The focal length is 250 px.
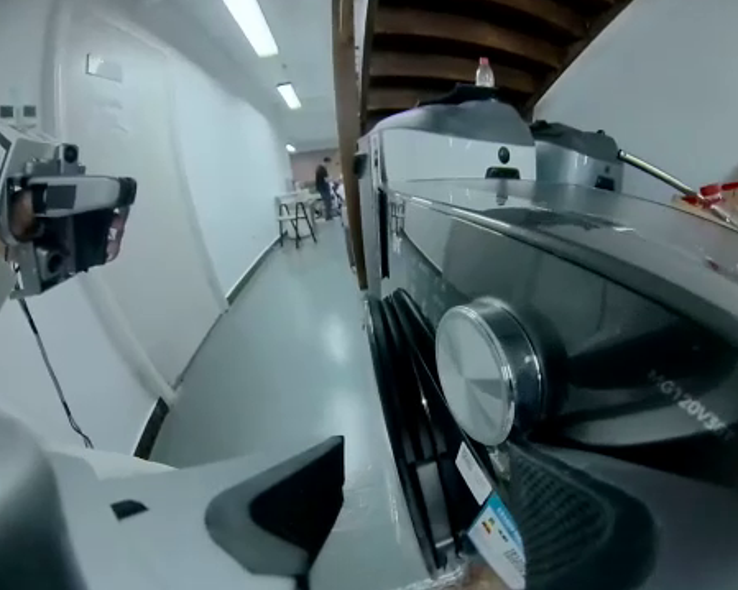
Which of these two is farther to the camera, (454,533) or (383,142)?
(383,142)

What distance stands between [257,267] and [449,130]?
9.011 ft

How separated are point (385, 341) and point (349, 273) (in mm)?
2169

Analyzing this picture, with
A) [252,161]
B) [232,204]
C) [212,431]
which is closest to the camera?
[212,431]

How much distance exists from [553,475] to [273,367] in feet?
4.72

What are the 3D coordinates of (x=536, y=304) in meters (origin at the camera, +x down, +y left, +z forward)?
(0.003, -0.063, 0.080)

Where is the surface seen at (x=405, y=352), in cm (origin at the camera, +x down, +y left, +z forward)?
(5.8, -3.6, 24.6)

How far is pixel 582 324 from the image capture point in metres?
0.06

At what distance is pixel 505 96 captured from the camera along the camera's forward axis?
1351 millimetres

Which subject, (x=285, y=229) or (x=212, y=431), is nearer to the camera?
(x=212, y=431)

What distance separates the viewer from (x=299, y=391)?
3.713ft

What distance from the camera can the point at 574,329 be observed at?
2.22 inches

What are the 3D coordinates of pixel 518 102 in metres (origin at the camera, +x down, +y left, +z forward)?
(-1.467, -1.002, 1.379)

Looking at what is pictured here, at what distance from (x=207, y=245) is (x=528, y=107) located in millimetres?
2634

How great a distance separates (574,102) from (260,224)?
335.8 cm

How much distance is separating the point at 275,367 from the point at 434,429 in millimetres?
1282

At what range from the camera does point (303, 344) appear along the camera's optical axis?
1.48 metres

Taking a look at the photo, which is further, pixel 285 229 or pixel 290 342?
pixel 285 229

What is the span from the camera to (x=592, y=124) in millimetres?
931

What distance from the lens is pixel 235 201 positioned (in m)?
2.51

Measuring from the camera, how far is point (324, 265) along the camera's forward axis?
272.9 centimetres

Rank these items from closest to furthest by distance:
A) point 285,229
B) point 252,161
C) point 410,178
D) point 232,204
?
point 410,178 → point 232,204 → point 252,161 → point 285,229

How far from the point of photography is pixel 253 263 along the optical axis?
281.2 centimetres
